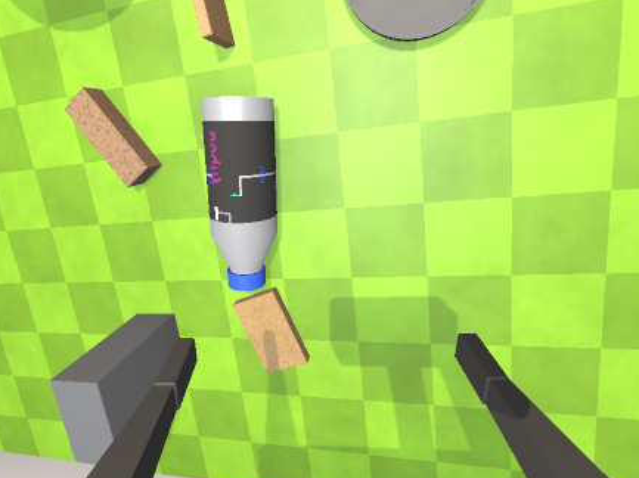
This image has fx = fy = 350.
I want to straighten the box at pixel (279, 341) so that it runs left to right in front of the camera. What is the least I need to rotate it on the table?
66 degrees
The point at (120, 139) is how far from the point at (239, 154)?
11.8 cm
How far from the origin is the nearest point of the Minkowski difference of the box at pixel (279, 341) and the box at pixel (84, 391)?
6.9 cm
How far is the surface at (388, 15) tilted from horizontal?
0 degrees
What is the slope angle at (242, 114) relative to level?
29 degrees
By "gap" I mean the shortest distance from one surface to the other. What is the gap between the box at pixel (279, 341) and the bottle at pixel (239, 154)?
1.5 cm
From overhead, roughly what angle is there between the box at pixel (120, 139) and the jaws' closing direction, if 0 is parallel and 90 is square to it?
51 degrees
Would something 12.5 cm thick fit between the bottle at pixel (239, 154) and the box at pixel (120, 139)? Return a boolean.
false
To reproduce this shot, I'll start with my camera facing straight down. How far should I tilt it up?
21 degrees
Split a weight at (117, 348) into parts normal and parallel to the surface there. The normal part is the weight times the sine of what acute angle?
0 degrees
